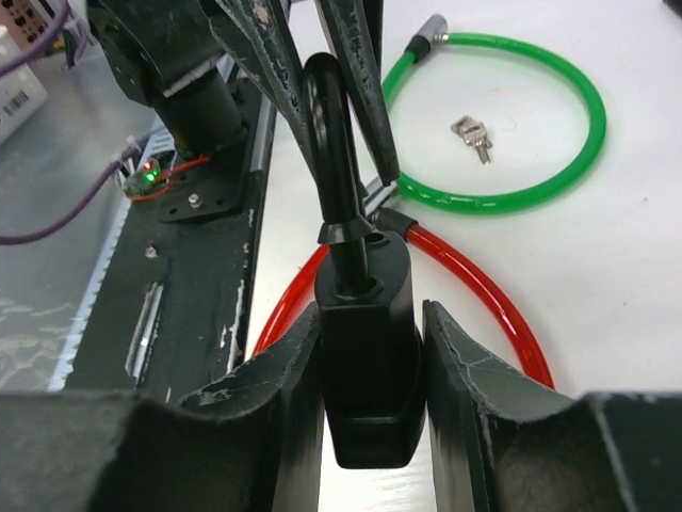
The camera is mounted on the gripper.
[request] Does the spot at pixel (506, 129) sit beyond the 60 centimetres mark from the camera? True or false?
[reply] False
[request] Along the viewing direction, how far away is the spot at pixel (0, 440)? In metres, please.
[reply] Approximately 0.035 metres.
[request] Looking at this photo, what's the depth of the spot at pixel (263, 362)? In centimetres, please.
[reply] Its depth is about 9.6 centimetres.
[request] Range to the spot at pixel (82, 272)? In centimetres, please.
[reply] It's 37.5 centimetres away.
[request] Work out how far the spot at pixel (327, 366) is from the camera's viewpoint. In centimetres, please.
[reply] It's 11.1 centimetres away.
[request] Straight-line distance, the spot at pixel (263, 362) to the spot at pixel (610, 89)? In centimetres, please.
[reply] approx 38.3 centimetres
